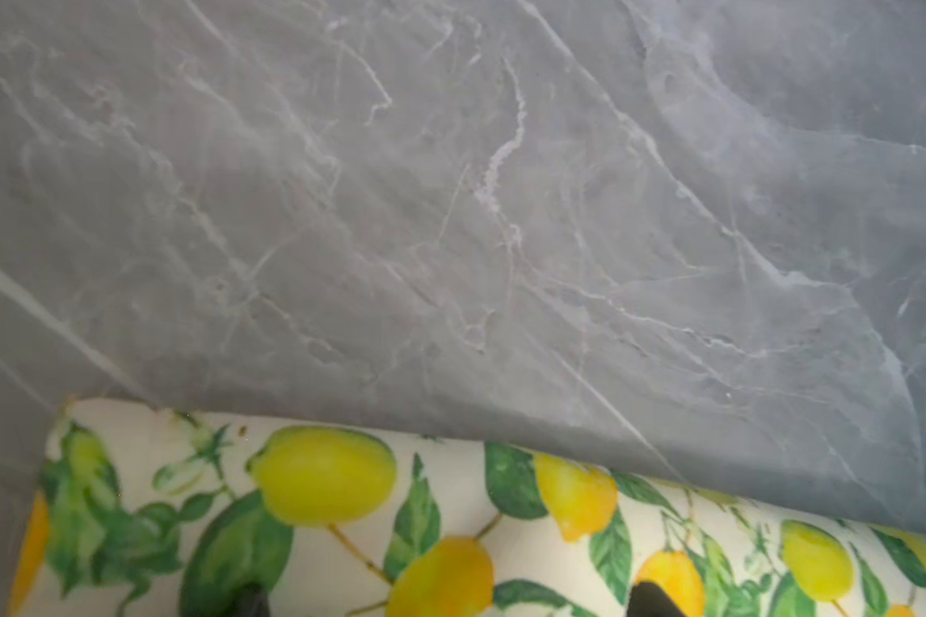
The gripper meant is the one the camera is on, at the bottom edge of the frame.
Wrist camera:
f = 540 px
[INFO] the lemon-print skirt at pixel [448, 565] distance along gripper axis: 1.2 centimetres
